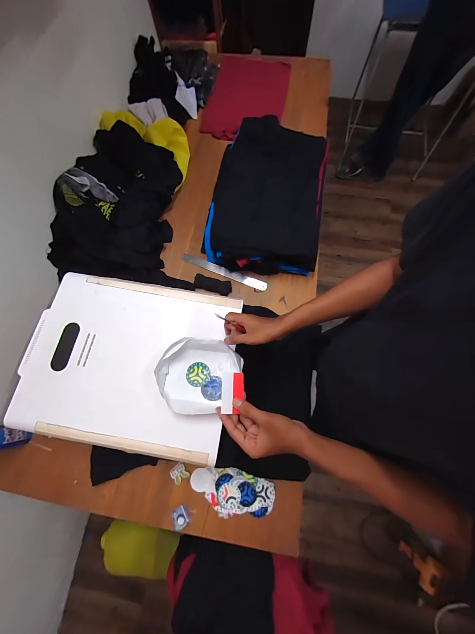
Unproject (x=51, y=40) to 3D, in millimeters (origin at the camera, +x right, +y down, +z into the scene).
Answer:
(-632, -937, 791)

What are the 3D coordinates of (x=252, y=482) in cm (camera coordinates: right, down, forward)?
(4.0, 44.3, 62.6)

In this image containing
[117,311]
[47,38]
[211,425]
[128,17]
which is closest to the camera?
[211,425]

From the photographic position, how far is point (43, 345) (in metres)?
0.590

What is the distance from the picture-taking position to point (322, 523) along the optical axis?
124.1cm

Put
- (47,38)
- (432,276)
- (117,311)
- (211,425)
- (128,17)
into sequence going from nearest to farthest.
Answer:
(432,276)
(211,425)
(117,311)
(47,38)
(128,17)

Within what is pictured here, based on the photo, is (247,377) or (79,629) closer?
(247,377)

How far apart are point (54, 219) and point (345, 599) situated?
2.132 metres

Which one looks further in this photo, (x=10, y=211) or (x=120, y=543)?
(x=120, y=543)

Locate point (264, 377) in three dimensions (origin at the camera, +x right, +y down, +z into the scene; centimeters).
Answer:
(8.6, 19.1, 73.3)

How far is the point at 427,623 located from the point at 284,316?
190.5 cm

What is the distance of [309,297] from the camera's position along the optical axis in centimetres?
80.0

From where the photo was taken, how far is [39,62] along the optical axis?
0.774 metres

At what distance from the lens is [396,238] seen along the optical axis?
5.646ft

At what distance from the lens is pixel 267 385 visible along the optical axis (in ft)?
2.394

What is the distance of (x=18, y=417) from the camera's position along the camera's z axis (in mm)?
537

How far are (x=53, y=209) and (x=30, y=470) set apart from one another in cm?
78.7

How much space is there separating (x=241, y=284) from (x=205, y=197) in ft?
1.369

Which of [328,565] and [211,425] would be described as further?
[328,565]

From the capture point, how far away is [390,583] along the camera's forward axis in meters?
1.151

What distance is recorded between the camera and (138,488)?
0.630 metres

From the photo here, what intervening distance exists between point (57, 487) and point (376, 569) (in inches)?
60.23

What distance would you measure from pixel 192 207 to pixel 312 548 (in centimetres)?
176.1
